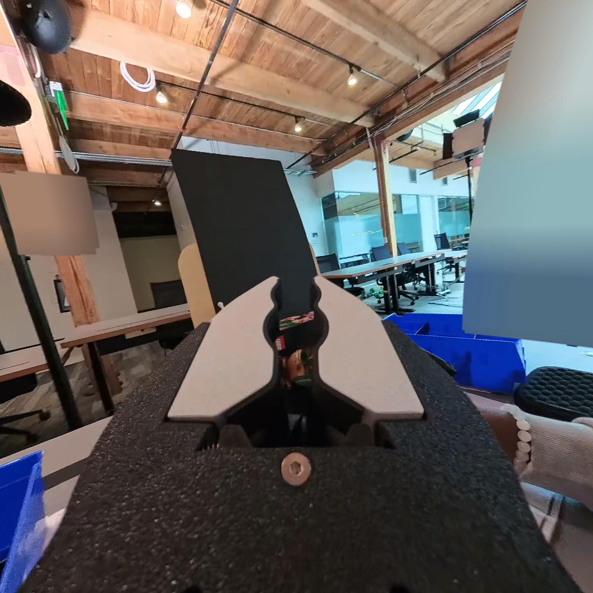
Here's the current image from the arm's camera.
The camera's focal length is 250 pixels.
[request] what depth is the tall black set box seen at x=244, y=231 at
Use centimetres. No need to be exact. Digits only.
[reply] 59
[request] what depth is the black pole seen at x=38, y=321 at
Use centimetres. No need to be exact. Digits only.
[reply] 120
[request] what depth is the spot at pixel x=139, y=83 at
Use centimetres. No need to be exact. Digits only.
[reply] 255
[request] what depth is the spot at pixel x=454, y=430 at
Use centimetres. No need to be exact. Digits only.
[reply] 6
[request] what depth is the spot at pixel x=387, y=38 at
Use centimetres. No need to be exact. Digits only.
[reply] 273
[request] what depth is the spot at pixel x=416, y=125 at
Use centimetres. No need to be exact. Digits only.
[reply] 411
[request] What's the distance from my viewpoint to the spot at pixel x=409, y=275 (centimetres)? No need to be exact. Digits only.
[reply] 387
